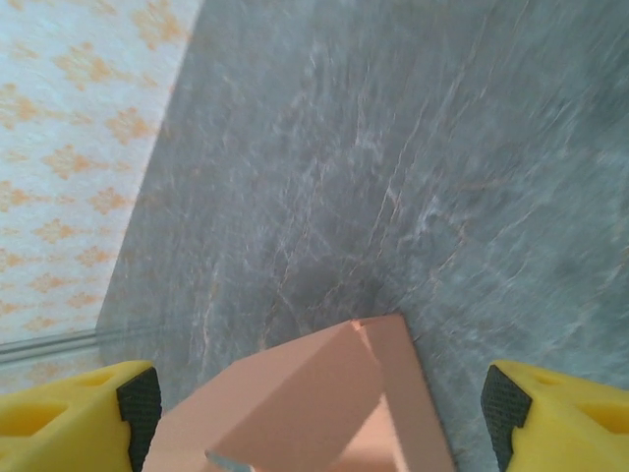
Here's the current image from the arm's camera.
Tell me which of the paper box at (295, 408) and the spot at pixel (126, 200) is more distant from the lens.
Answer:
The spot at pixel (126, 200).
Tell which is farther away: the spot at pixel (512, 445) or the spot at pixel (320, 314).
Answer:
The spot at pixel (320, 314).
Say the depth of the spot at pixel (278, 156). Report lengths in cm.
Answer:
32.6cm.
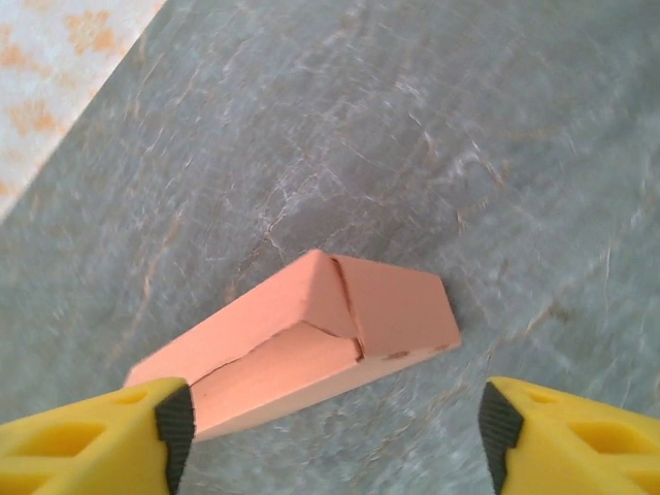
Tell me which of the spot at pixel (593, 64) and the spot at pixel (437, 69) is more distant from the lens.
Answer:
The spot at pixel (437, 69).
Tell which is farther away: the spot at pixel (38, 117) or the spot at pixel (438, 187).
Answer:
The spot at pixel (38, 117).
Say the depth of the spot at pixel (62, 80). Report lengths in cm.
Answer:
47.5cm.
